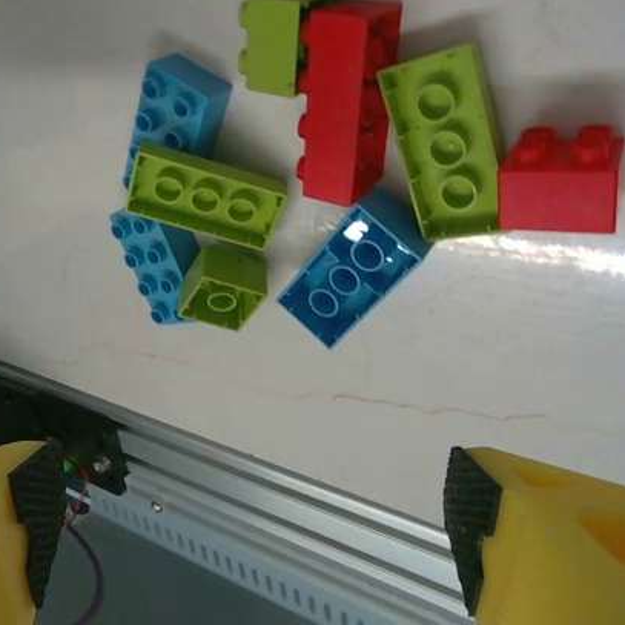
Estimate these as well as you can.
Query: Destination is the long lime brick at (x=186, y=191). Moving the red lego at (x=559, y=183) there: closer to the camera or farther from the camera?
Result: Farther
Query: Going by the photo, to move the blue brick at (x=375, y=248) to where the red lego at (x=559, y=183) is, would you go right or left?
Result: Right
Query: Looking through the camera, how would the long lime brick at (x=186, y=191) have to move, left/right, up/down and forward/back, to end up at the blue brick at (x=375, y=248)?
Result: Right by 74 mm; down by 25 mm; back by 28 mm
